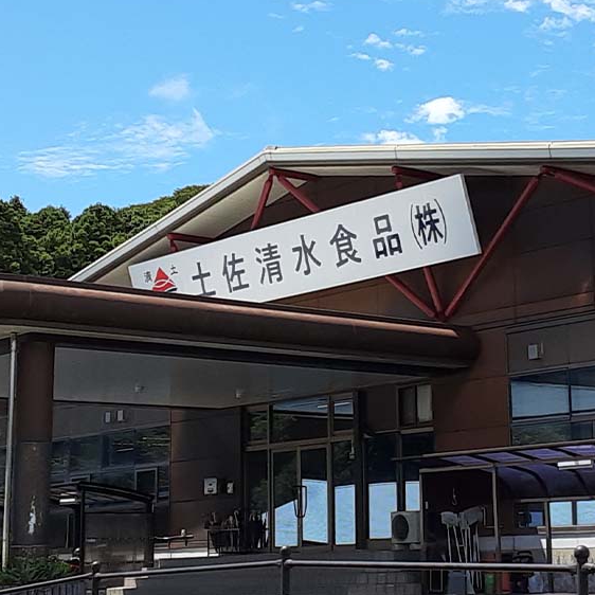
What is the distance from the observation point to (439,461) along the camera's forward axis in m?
24.4

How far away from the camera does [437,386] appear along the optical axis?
25028 millimetres

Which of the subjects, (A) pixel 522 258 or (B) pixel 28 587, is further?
(A) pixel 522 258

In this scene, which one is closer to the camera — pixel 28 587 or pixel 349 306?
pixel 28 587

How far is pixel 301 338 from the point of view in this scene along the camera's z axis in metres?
21.5

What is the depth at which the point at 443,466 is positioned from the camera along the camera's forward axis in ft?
79.1

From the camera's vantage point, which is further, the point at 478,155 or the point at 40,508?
the point at 478,155

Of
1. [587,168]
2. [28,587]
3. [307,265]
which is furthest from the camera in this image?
[307,265]

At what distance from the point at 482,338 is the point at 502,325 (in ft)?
1.75

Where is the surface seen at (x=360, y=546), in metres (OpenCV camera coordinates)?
(1.30, 5.14, 25.94)

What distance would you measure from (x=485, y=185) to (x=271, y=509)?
865 centimetres

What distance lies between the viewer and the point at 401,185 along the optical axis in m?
24.9

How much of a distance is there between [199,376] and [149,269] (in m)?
5.61

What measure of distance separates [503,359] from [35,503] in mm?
9654

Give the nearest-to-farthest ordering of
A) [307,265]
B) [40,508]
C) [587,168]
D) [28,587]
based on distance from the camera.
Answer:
1. [28,587]
2. [40,508]
3. [587,168]
4. [307,265]

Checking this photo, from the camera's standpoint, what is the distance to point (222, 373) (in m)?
24.0

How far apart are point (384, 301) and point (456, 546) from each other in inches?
213

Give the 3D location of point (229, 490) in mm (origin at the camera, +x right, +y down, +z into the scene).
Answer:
(-1558, 4412, 28703)

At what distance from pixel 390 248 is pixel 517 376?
11.6ft

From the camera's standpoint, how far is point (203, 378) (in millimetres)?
24830

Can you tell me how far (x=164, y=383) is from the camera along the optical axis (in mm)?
25685

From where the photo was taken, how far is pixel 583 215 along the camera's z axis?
23016 millimetres

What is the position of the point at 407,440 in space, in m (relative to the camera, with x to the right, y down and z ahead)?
(2.23, 2.93, 25.79)
